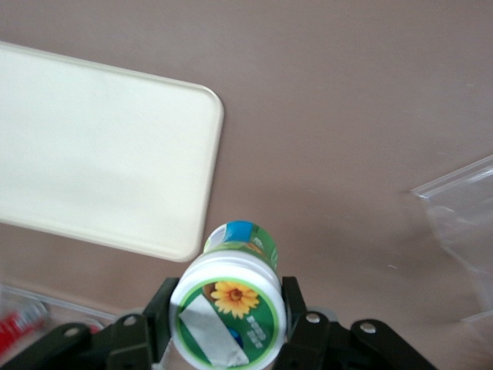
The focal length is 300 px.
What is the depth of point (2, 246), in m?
0.495
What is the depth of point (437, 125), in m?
0.408
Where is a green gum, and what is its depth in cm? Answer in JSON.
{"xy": [231, 309], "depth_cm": 12.9}
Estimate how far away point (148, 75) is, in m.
0.417
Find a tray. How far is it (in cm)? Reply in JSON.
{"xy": [92, 154], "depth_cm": 44.9}
